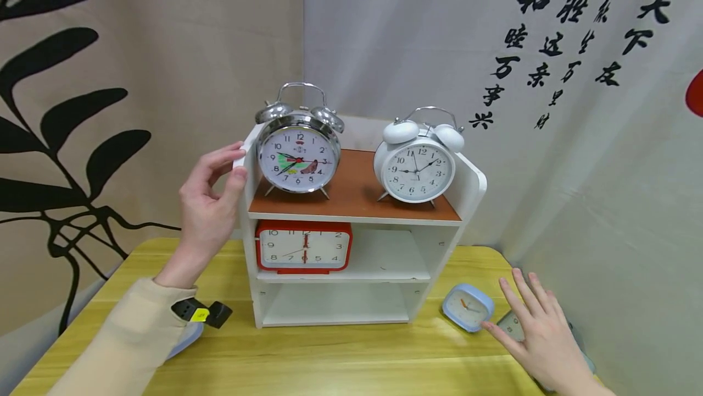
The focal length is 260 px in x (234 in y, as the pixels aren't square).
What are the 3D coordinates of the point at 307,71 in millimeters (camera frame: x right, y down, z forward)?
(-85, -245, 460)

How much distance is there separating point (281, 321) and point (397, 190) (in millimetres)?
374

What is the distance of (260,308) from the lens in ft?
1.552

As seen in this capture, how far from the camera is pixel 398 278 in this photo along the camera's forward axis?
457mm

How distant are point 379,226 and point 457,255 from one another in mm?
347

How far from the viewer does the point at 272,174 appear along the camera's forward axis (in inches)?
13.54

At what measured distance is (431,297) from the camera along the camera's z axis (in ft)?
2.192

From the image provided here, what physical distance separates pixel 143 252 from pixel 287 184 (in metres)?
0.522

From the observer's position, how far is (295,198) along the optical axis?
0.370m

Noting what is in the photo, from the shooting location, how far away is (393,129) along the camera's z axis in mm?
342

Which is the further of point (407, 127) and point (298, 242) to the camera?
point (298, 242)

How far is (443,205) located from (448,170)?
6.9 cm

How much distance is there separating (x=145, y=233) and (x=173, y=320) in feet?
1.561

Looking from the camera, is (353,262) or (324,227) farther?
(353,262)

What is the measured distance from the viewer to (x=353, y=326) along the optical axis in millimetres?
539

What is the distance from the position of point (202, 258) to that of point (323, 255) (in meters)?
0.192

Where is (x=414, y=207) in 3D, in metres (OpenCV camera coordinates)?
(0.087, 0.015, 0.395)

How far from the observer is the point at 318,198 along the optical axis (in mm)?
374

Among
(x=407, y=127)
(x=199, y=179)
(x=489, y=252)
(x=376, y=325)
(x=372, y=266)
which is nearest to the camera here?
(x=199, y=179)

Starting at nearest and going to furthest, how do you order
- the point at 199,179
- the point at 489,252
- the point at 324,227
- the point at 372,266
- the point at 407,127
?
the point at 199,179
the point at 407,127
the point at 324,227
the point at 372,266
the point at 489,252

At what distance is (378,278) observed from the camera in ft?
1.494

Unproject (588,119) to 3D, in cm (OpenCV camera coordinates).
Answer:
(47.7, -18.0, 54.0)
